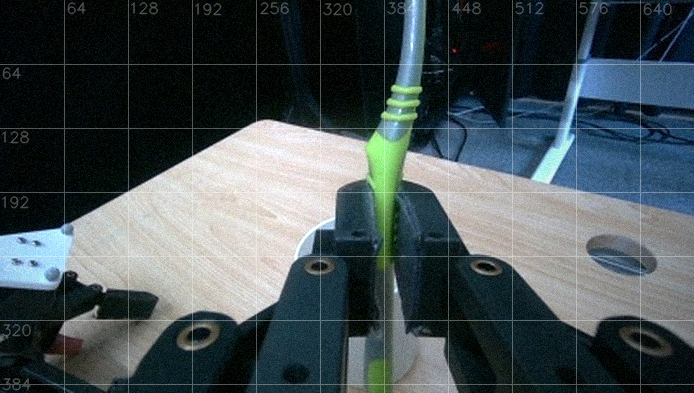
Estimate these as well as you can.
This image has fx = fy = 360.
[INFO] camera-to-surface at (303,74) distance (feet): 5.1
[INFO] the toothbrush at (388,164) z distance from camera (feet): 0.3
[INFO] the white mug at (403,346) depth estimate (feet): 0.7
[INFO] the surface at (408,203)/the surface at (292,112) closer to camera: surface at (408,203)
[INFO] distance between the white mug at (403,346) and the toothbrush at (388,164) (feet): 0.5
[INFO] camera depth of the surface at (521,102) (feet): 6.5
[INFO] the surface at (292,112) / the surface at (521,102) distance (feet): 4.2
